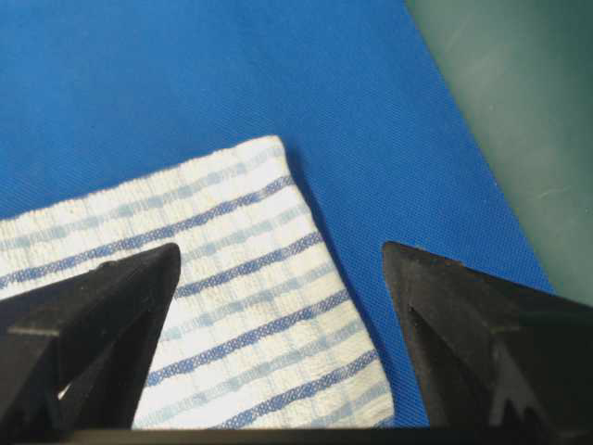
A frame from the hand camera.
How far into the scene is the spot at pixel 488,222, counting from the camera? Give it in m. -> I'd estimate 0.283 m.
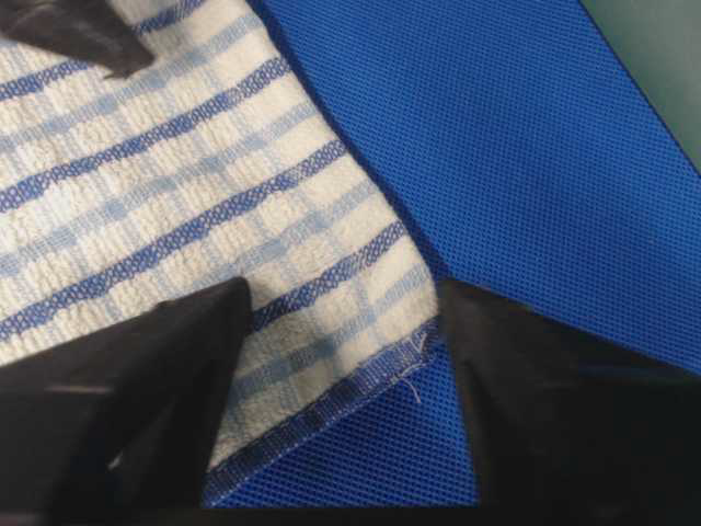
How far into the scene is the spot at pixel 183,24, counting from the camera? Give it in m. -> I'd estimate 0.160 m.
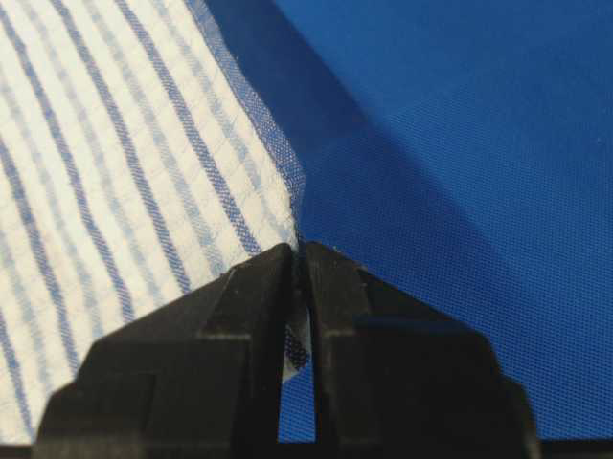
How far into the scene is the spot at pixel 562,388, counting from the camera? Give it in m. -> I'd estimate 0.208 m.
